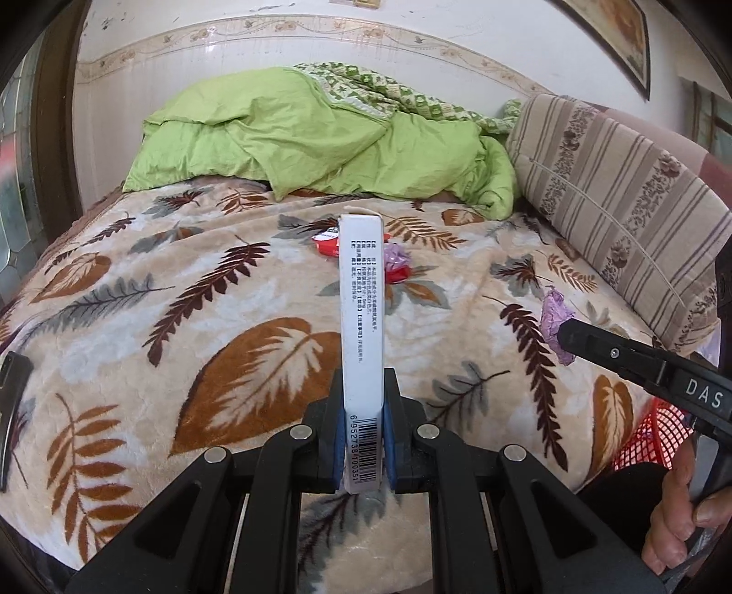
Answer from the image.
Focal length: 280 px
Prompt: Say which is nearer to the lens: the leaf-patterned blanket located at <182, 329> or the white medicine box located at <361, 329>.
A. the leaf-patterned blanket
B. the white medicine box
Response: B

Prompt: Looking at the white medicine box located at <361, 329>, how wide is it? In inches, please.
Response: 0.5 inches

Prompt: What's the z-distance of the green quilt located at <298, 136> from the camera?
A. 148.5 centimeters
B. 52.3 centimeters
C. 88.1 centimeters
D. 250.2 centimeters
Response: B

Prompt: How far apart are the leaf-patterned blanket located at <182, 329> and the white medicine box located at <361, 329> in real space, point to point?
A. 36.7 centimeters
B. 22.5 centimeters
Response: B

